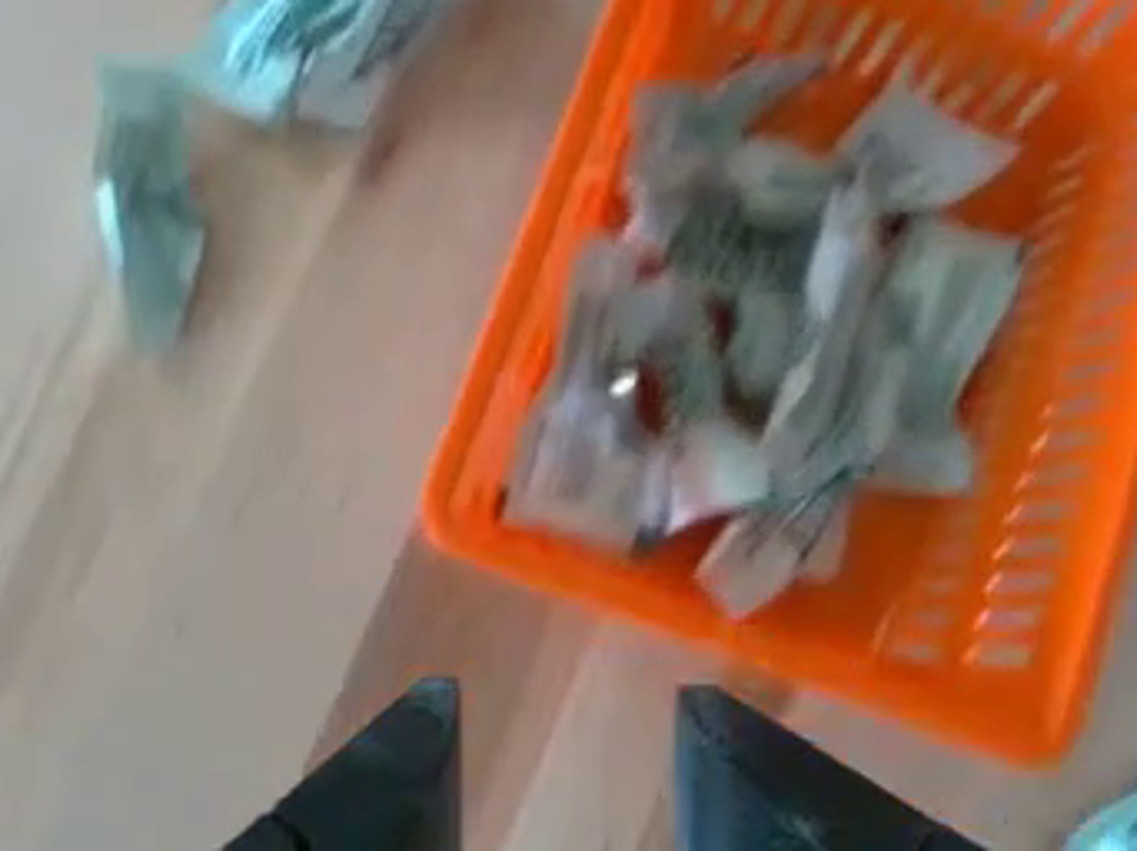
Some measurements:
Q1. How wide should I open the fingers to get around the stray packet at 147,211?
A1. 2.0 cm.

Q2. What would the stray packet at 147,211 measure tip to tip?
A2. 6.3 cm.

